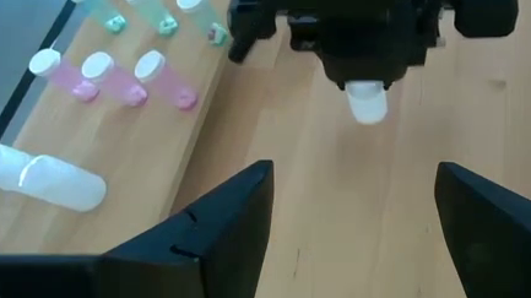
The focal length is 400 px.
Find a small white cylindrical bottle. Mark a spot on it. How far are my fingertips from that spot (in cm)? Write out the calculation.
Where the fingertips would meet: at (356, 183), depth ≈ 11.0 cm
Small white cylindrical bottle: at (367, 93), depth ≈ 33.0 cm
Ahead = object depth − fingertip depth = 33.0 − 11.0 = 22.0 cm
Right of the fingertips ≈ 2.9 cm
Down from the fingertips ≈ -3.6 cm
Distance = √(ahead² + right² + down²) = √(22.0² + 2.9² + (-3.6)²) = 22.5 cm
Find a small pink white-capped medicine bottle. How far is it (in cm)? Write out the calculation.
Position in the image: (115, 81)
Edge pixels: (87, 59), (145, 101)
Apparent span = √((145 − 87)² + (101 − 59)²) = 72 px
Physical span ≈ 6.3 cm
Depth = focal length × physical span / apparent span = 400 × 6.3 / 72 = 35.0 cm
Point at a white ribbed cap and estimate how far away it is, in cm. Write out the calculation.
Position in the image: (44, 61)
Edge pixels: (34, 73), (56, 51)
Apparent span = √((56 − 34)² + (73 − 51)²) = 31 px
Physical span ≈ 2.6 cm
Depth = focal length × physical span / apparent span = 400 × 2.6 / 31 = 33.5 cm
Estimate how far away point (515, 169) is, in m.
0.34
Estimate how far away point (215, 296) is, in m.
0.07
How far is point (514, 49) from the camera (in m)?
0.39
